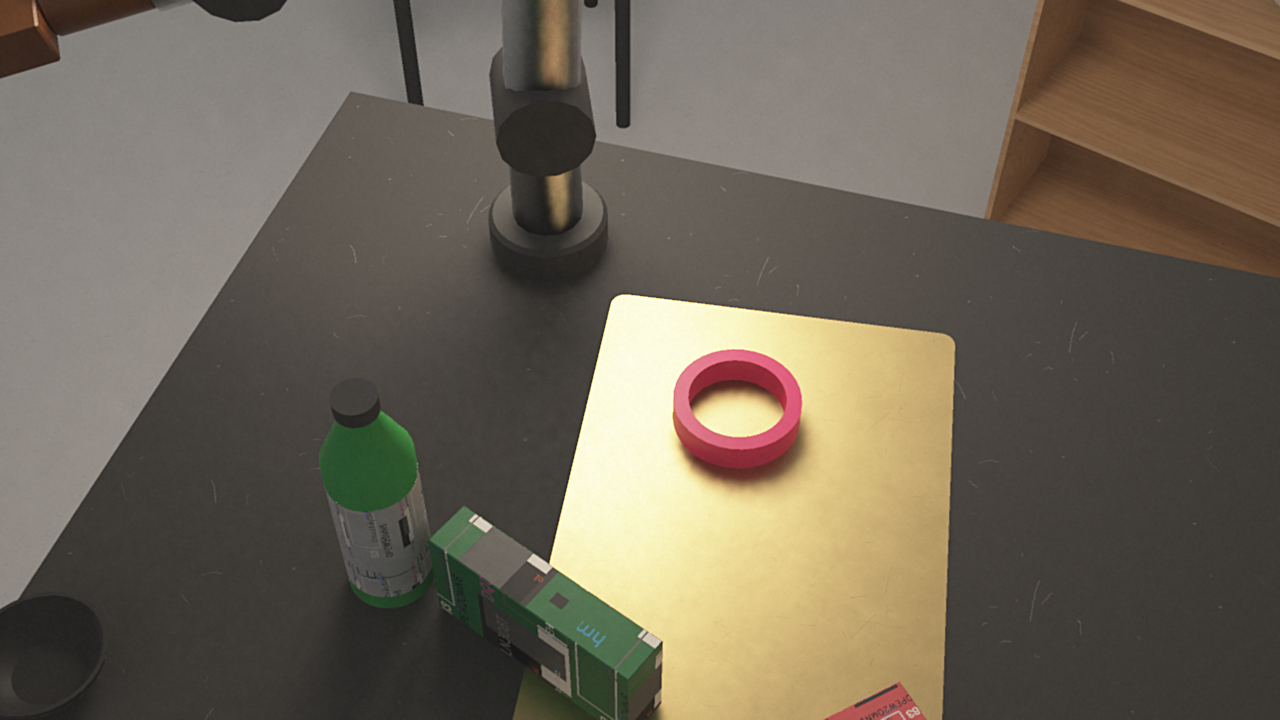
For this image, is the bottle @ (375, 498) less than 0.4 meters away from the camera? True or false?
False

Range to the box @ (546, 620)? A rough figure will do.
About 0.96 meters

What distance separates pixel (525, 303) from the camera? A rough figure will do.
About 1.25 meters

What's the depth to pixel (456, 570)? A rough figure will do.
About 1.00 meters

Say whether pixel (603, 220) is located less than 2 meters from the camera that shot this. True or false?
True

